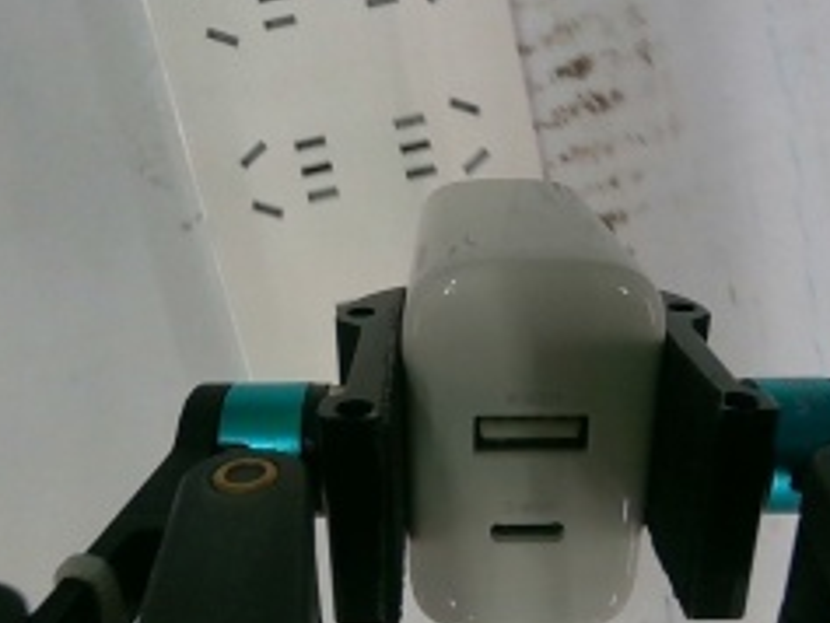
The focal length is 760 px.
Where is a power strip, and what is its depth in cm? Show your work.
Position in the image: (334, 36)
Edge pixels: (193, 163), (522, 81)
Apparent span = √((522 - 193)² + (163 - 81)²) = 339 px
Physical span ≈ 8.5 cm
Distance from the camera = focal length × physical span / apparent span = 760 × 8.5 / 339 = 19.1 cm
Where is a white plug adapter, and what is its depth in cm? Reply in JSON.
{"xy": [530, 337], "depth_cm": 9.2}
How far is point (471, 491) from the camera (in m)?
0.098
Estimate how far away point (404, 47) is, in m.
0.187
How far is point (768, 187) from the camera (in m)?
0.230
